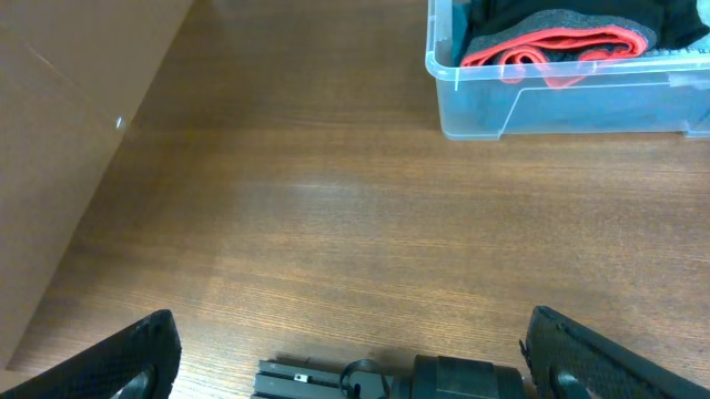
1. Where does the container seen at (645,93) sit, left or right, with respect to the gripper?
right
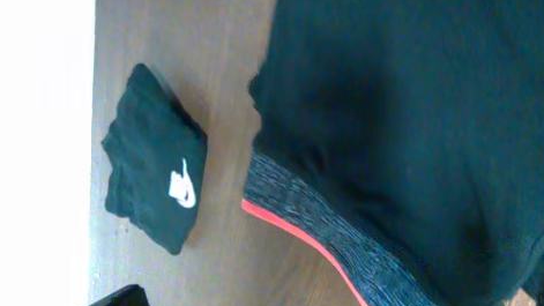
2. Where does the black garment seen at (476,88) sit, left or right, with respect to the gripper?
right
